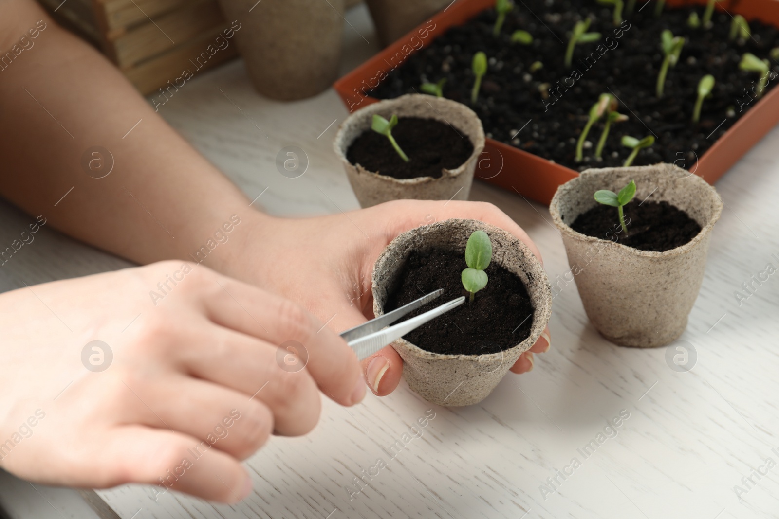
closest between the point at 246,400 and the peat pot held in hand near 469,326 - the point at 246,400
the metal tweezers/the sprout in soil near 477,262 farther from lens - the sprout in soil
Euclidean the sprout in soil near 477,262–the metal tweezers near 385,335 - 68 mm
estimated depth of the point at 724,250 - 457 mm
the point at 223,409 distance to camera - 268 mm
